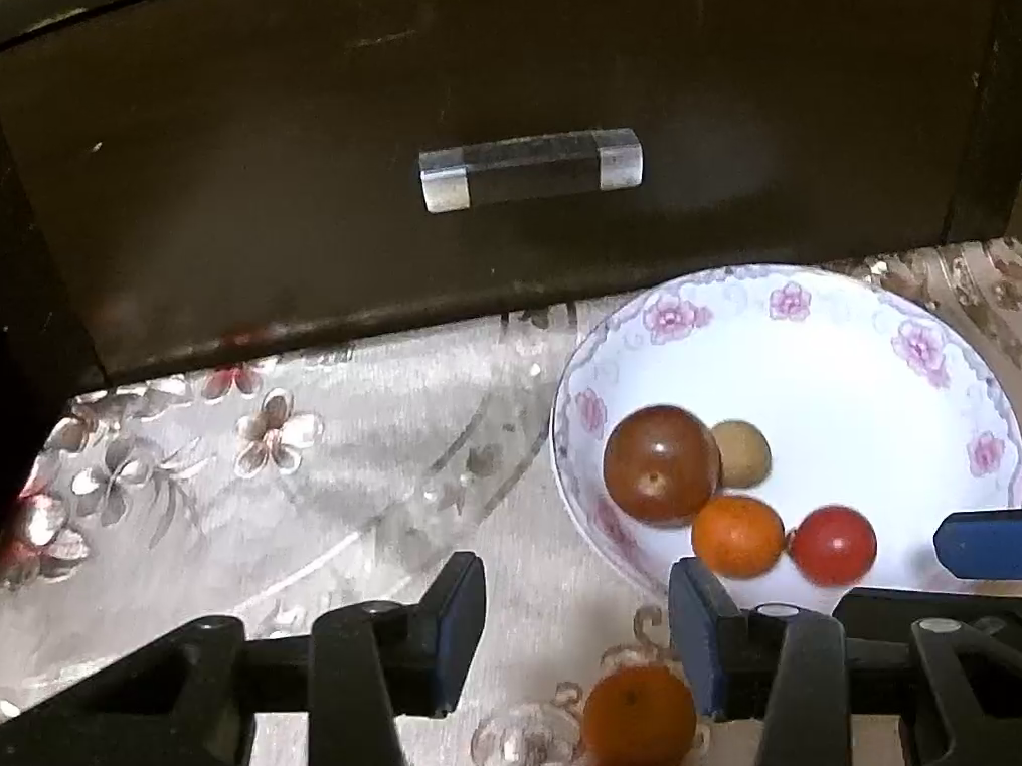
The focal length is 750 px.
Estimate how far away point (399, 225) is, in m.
0.31
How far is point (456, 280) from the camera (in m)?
0.34
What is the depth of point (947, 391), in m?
0.29
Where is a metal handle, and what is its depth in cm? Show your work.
Position in the image: (608, 156)
Edges: (421, 182), (641, 153)
Size in the image = √((641 - 421)² + (182 - 153)²) = 222 px
Real size ≈ 8.9 cm
Distance from the camera = focal length · real size / size in the image = 750 · 8.9 / 222 = 30.1 cm
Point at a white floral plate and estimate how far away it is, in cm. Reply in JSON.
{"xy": [875, 405], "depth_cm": 30.2}
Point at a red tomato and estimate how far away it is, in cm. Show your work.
Position in the image: (831, 546)
Edges: (804, 576), (864, 517)
Size in the image = √((864 - 804)² + (576 - 517)²) = 84 px
Real size ≈ 2.8 cm
Distance from the camera = focal length · real size / size in the image = 750 · 2.8 / 84 = 25.0 cm
